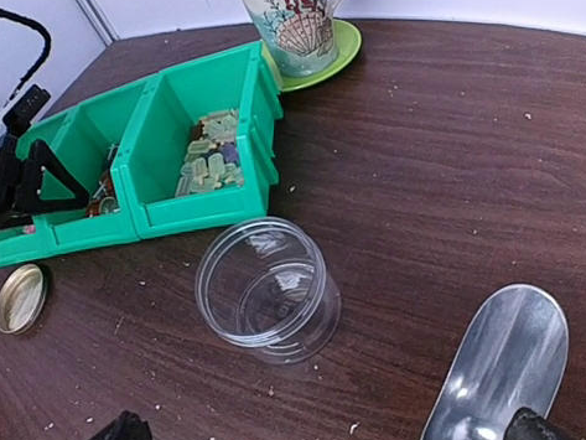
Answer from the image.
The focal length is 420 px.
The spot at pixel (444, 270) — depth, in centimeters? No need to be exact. About 28 cm
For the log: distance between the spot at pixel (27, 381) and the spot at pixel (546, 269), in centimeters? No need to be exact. About 46 cm
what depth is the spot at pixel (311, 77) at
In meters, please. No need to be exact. About 0.44 m
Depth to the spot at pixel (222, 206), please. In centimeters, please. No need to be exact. About 32 cm
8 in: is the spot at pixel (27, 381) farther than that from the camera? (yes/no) Yes
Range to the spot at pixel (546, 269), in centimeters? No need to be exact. About 25 cm
